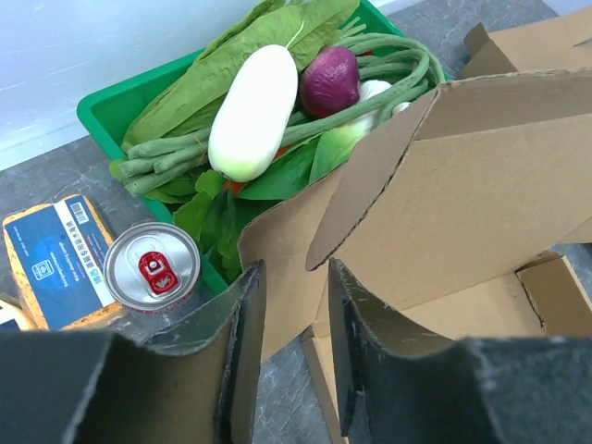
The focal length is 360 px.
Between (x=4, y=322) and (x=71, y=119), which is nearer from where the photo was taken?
(x=4, y=322)

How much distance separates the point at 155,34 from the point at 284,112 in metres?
0.172

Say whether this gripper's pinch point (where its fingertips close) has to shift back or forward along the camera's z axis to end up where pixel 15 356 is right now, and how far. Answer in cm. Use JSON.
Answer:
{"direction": "back", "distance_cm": 11.4}

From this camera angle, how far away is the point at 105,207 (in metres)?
0.344

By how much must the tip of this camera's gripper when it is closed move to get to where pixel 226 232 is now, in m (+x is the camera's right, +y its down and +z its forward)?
(-0.058, -0.012, 0.139)

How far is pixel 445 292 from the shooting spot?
1.207 feet

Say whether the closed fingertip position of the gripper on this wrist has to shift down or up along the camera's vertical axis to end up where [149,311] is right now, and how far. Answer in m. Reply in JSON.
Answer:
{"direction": "down", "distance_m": 0.029}

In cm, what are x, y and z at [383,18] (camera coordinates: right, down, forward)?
(10.3, -26.0, 45.6)

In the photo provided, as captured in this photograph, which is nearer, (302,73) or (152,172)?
(152,172)

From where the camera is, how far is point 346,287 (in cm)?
11.2

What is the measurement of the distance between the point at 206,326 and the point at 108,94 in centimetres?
31.5

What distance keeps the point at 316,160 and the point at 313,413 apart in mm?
220

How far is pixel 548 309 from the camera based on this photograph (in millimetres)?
377

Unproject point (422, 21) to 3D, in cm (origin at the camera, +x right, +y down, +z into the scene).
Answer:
(19.3, -32.2, 57.4)

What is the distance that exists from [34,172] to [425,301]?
0.402 metres

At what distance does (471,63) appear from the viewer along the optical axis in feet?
1.589

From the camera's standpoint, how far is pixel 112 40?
340 mm

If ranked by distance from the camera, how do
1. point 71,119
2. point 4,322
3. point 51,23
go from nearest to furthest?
point 4,322
point 51,23
point 71,119

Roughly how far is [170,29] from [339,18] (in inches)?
6.83

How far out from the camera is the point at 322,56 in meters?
0.366

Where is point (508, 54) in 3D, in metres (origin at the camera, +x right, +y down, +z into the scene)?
(0.258, -0.211, 0.449)

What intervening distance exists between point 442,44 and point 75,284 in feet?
1.923

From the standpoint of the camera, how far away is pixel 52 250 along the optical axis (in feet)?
0.943

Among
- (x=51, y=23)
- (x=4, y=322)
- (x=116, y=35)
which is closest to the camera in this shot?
(x=4, y=322)

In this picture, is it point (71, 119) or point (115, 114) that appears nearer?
point (115, 114)

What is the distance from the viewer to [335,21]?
1.185 feet

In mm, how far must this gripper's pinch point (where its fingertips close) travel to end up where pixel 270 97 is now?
200
